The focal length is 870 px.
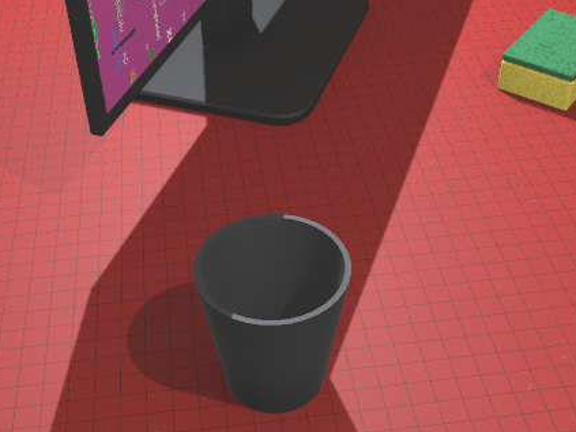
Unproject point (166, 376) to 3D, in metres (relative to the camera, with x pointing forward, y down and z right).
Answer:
(0.482, 0.089, -0.067)

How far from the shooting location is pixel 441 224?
0.575 metres

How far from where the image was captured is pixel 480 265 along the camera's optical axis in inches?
21.50

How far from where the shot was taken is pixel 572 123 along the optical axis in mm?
660

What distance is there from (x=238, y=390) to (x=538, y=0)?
523 mm

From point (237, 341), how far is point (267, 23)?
413mm

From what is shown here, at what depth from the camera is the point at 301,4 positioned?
2.578 feet

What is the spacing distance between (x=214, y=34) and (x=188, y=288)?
10.81 inches

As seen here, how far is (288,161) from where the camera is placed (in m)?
0.628

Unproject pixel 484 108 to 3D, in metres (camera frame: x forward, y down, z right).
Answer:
(0.676, -0.083, 0.152)

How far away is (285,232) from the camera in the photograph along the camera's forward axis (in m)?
0.460

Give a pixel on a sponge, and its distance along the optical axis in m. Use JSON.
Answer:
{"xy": [556, 59], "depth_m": 0.667}

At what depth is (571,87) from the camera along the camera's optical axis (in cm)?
65.7

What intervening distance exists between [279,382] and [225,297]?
0.186ft

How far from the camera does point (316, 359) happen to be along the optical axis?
0.437 m

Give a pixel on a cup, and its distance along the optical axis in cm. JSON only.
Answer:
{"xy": [273, 288], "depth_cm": 48.1}
